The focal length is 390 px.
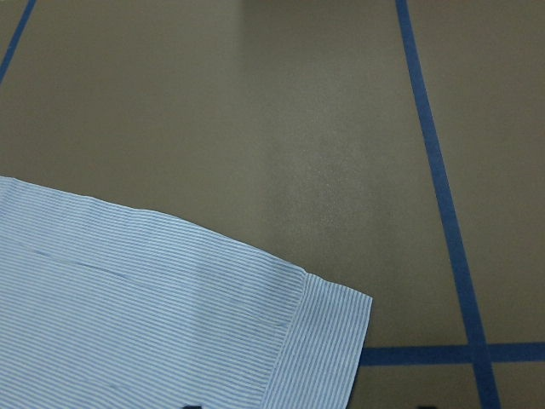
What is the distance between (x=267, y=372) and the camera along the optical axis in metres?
0.230

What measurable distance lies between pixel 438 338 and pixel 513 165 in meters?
0.132

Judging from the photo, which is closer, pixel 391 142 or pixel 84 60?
pixel 391 142

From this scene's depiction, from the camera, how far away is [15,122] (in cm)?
36.2

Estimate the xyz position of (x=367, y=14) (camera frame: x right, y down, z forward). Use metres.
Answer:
(0.085, -0.172, 0.358)

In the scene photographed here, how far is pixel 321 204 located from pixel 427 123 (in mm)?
103

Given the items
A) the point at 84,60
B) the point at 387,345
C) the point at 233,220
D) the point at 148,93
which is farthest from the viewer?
the point at 84,60

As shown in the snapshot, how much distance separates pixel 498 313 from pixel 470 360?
0.033 m

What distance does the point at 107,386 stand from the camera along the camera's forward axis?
9.50 inches

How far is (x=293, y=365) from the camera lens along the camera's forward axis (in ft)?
0.753

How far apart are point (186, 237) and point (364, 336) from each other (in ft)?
0.446

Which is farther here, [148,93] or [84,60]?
[84,60]

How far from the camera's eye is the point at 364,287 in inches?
9.77

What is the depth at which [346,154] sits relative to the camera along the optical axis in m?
0.294

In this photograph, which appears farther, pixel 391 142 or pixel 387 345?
pixel 391 142

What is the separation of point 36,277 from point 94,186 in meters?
0.079

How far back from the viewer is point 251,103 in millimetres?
330

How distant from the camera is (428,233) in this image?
25.7cm

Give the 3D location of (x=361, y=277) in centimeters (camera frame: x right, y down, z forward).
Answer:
(5.6, 4.7, 25.1)

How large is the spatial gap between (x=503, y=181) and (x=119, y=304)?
0.272m

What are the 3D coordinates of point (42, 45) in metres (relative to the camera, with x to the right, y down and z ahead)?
(-0.240, -0.164, 0.407)

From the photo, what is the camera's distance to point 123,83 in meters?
0.363

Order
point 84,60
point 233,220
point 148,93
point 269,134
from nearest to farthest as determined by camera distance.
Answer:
1. point 233,220
2. point 269,134
3. point 148,93
4. point 84,60
